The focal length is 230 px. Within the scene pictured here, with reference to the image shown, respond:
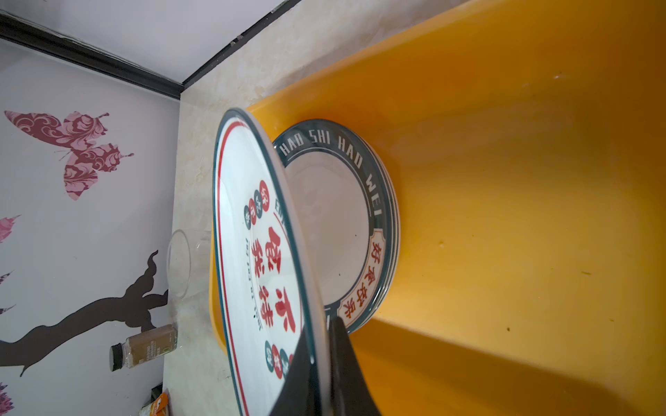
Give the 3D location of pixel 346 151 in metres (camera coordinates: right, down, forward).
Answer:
(0.019, -0.038, 0.203)

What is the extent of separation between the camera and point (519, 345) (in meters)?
0.150

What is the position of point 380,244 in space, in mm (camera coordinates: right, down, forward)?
(43, 33, 176)

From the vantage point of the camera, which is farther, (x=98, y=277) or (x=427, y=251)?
(x=98, y=277)

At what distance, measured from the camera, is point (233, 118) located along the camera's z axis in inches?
5.33

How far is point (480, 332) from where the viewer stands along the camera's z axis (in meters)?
0.164

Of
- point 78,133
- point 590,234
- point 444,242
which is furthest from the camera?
point 78,133

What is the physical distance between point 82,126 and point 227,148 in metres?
0.579

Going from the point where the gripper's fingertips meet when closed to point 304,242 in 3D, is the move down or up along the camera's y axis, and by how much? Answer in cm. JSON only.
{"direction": "up", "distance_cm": 3.8}

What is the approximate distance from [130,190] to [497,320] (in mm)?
719

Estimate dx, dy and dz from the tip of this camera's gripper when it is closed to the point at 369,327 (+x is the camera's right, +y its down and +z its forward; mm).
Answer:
(44, 64, 124)

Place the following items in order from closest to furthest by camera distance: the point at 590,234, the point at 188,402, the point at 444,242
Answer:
the point at 590,234 < the point at 444,242 < the point at 188,402

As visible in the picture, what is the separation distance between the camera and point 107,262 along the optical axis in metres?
0.533

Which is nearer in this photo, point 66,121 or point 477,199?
point 477,199

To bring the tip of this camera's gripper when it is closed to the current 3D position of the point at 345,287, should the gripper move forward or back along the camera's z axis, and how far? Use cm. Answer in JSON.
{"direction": "forward", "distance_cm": 11.2}

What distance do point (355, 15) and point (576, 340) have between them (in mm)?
309

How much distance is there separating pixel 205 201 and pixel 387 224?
406mm

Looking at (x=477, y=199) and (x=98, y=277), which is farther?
(x=98, y=277)

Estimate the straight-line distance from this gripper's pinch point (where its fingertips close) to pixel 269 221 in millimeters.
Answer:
66

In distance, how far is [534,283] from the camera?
0.483 ft

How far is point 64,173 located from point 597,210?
0.782 metres

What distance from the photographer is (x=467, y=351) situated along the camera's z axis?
0.168m

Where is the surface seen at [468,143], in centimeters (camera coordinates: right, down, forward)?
(10.8, -3.8, 17.4)

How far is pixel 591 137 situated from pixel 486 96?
0.061 meters

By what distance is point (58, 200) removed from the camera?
0.479 m

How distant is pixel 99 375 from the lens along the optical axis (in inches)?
20.54

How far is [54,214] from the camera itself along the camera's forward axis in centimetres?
47.4
